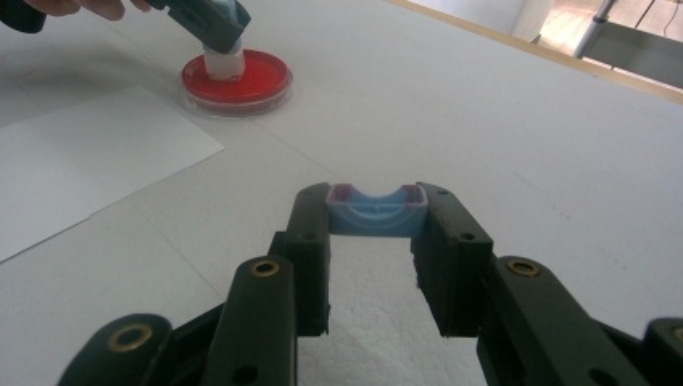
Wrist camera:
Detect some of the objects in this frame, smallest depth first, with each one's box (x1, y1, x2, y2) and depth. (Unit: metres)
white paper sheet: [0, 88, 222, 261]; 0.190 m
red round lid container: [182, 50, 292, 116]; 0.250 m

